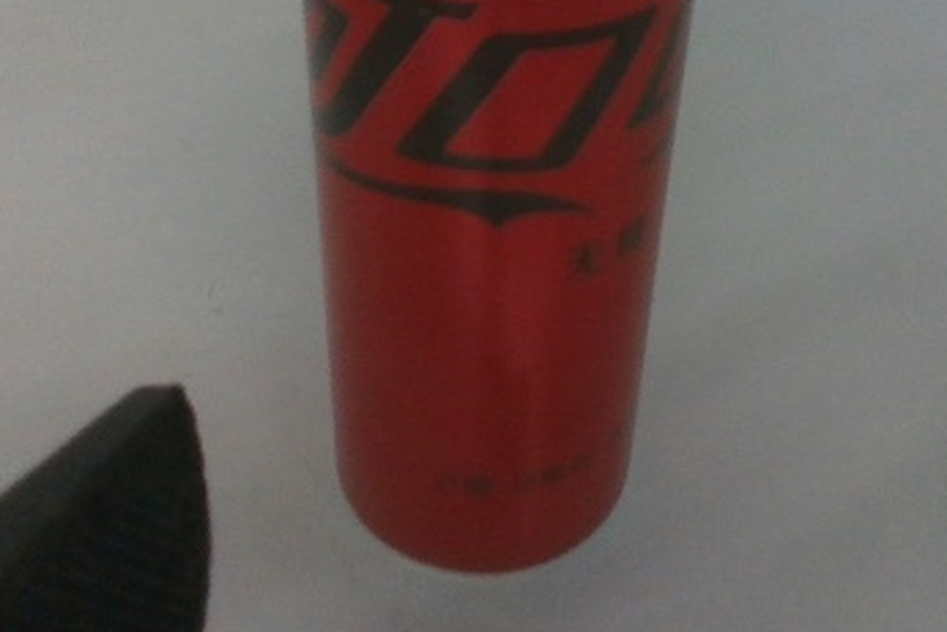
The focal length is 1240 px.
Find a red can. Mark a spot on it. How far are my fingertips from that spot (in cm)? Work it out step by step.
Where the fingertips would meet: at (599, 448), depth: about 11.9 cm
Red can: at (502, 102), depth: about 15.7 cm
Ahead = object depth - fingertip depth = 15.7 - 11.9 = 3.8 cm
Right of the fingertips: about -1.1 cm
Down from the fingertips: about -3.5 cm
Distance = sqrt(ahead^2 + right^2 + down^2) = sqrt(3.8^2 + (-1.1)^2 + (-3.5)^2) = 5.3 cm
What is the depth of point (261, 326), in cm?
27.6
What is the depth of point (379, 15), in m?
0.152
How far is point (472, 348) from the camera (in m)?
0.189
